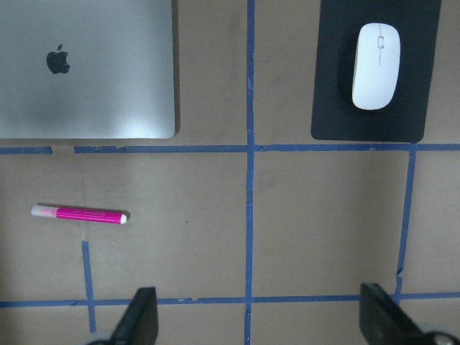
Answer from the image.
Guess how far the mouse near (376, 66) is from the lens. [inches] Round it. 18 in
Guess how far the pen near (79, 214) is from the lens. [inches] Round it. 19 in
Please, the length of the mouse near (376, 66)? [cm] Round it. 11 cm
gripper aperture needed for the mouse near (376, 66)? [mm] 62 mm
